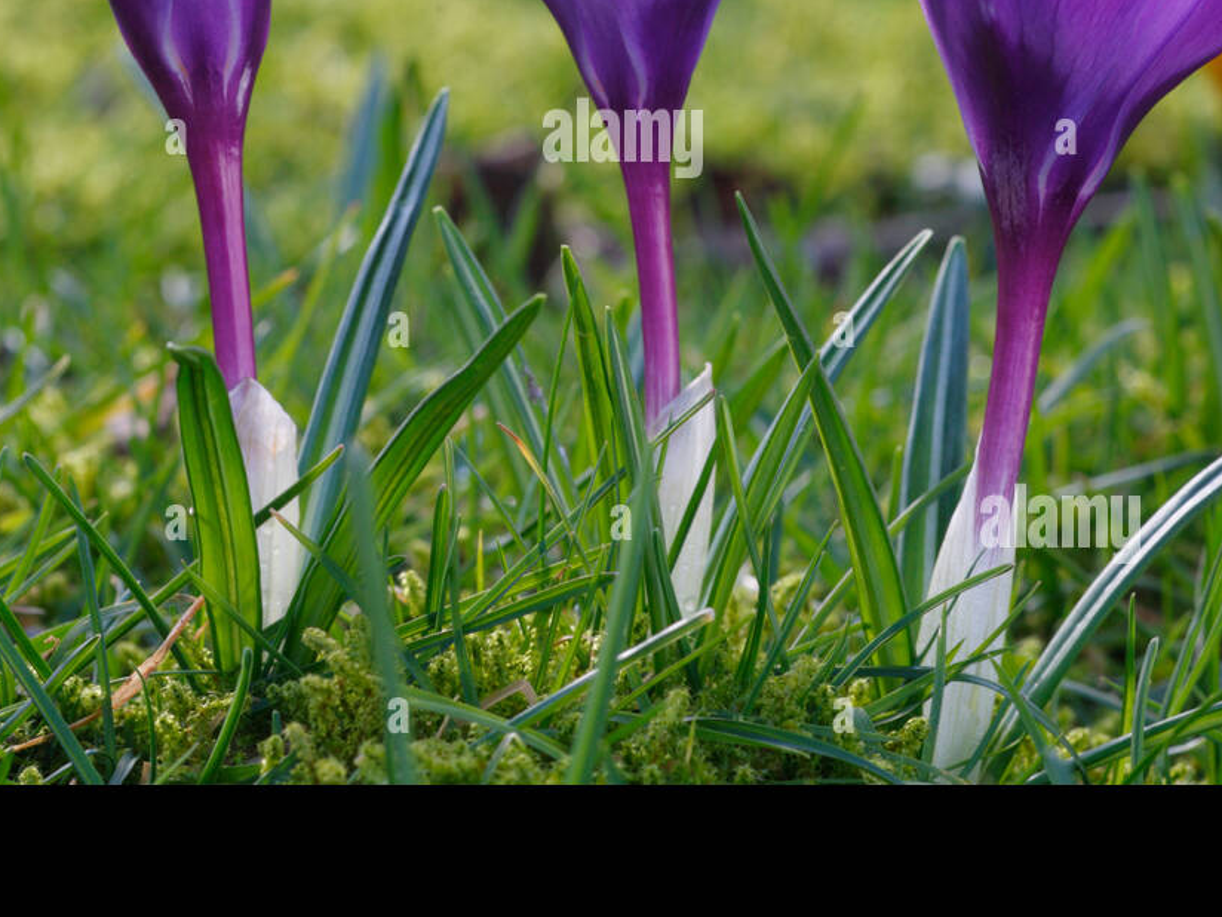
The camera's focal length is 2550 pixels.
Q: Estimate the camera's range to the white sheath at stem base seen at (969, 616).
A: 24.7 cm
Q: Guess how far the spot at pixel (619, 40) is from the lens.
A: 24.3 cm
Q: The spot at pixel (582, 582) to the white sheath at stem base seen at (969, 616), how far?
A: 3.8 cm
